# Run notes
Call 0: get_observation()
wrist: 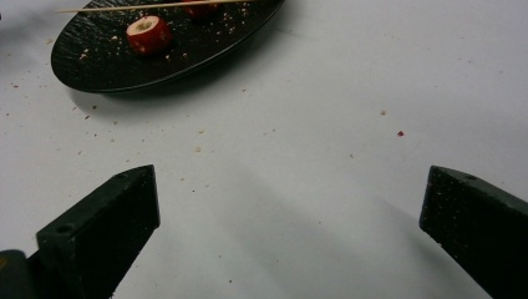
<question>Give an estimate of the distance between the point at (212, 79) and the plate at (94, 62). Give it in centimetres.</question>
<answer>about 10.3 centimetres</answer>
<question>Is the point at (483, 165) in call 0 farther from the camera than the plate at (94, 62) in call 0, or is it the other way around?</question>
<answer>the plate at (94, 62) in call 0</answer>
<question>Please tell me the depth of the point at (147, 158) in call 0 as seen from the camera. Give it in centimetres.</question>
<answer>about 16.1 centimetres</answer>
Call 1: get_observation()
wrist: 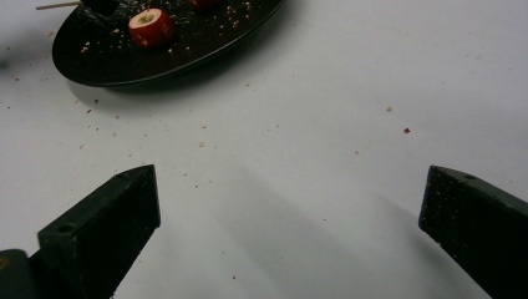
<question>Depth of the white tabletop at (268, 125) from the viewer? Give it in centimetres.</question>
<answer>about 15.1 centimetres</answer>
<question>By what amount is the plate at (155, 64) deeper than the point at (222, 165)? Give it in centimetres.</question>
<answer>about 3.9 centimetres</answer>
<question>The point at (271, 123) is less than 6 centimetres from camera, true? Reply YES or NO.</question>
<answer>NO</answer>
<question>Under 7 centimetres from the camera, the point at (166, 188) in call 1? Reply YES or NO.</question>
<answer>NO</answer>
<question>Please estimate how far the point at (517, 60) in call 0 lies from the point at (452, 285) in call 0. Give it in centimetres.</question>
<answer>about 12.3 centimetres</answer>
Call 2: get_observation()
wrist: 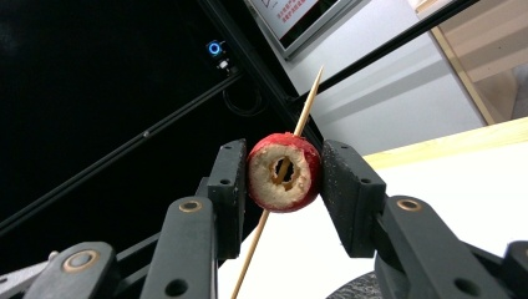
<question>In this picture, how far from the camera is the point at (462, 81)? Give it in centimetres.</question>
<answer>about 126.0 centimetres</answer>
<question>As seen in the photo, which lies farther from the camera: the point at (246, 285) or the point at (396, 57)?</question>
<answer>the point at (396, 57)</answer>
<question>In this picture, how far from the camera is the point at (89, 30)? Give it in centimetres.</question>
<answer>about 123.2 centimetres</answer>
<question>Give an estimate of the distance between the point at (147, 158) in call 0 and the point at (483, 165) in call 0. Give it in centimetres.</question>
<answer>about 16.9 centimetres</answer>
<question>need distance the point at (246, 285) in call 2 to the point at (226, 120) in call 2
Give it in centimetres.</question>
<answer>about 118.1 centimetres</answer>
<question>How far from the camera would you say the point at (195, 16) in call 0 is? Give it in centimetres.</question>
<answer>about 22.5 centimetres</answer>
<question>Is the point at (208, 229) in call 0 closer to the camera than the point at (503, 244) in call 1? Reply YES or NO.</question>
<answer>NO</answer>
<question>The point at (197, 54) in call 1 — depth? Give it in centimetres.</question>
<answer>about 17.3 centimetres</answer>
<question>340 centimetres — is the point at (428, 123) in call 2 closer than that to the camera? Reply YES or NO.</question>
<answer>YES</answer>
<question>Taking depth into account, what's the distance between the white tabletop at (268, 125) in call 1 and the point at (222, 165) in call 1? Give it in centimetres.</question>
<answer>about 3.4 centimetres</answer>
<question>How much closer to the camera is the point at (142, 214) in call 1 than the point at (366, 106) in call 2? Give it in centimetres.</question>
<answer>154.5 centimetres</answer>
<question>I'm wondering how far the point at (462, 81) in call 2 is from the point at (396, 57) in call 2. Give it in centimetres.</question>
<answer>about 31.8 centimetres</answer>
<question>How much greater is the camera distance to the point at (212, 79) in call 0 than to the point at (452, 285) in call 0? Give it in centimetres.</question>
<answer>about 9.6 centimetres</answer>
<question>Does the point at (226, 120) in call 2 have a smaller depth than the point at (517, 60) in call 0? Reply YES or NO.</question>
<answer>NO</answer>
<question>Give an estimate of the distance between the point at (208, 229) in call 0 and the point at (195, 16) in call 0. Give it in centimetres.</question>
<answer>about 18.1 centimetres</answer>
